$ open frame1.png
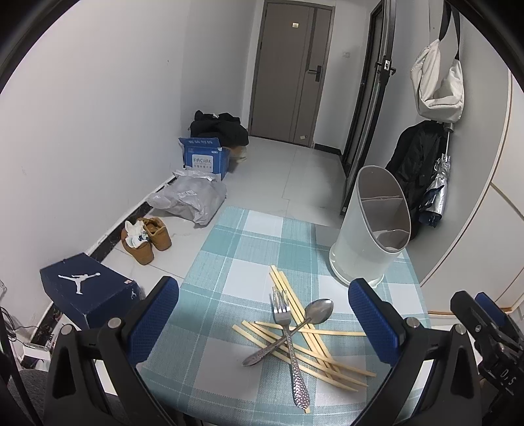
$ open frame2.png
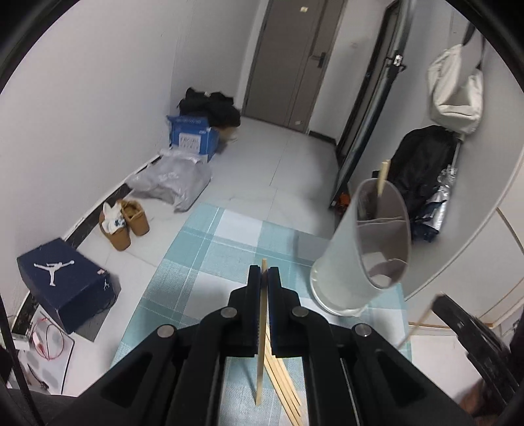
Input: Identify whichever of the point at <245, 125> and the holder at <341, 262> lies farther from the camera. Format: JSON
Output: {"answer": "point at <245, 125>"}
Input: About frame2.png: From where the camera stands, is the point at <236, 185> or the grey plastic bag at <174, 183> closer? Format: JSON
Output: {"answer": "grey plastic bag at <174, 183>"}
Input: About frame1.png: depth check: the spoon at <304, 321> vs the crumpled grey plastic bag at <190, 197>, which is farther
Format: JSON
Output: {"answer": "crumpled grey plastic bag"}
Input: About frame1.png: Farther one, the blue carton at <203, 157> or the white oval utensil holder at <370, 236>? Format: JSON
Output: {"answer": "blue carton"}
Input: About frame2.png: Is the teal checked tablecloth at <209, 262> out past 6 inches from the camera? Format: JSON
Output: {"answer": true}
